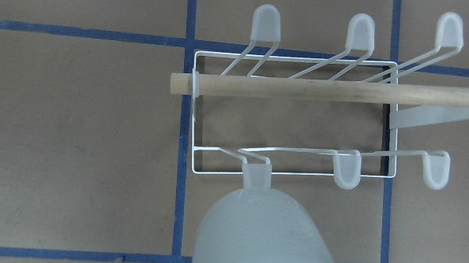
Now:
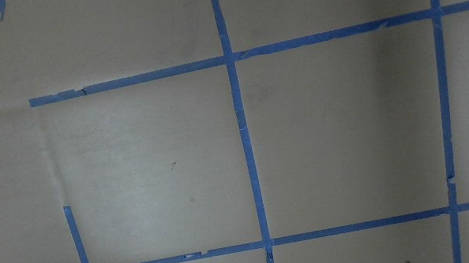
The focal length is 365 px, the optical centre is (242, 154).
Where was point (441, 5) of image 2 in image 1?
[182, 255]
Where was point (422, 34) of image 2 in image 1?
out of view
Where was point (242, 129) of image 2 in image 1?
out of view
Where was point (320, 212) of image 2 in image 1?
out of view
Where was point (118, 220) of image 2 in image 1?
out of view
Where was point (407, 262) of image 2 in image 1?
out of view
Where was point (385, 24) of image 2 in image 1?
[122, 259]
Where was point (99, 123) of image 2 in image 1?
out of view
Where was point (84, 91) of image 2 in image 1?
out of view
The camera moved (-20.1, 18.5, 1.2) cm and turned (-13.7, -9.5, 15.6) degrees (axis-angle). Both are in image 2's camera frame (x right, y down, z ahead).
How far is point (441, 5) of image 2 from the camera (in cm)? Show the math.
Match in image 1: (182, 255)
Lens distortion: small
With the camera's turn undone = (182, 255) rotated by (13.7, 9.5, -15.6) degrees = (260, 169)
Disparity in x = 260 − 441 = -181 px
Pixels from centre = 260 − 242 = 18 px
Depth = (focal length × move right − pixels from centre × move ahead) ÷ disparity = (365 × (-20.1) − 18 × 1.2) ÷ (-181) = (-7336.5 − 21.6) ÷ (-181) = -7358.1 ÷ (-181) = 40.7 cm
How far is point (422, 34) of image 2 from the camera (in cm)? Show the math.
Match in image 1: out of view, so can't triangulate
Estimated depth ≈ 41.3 cm
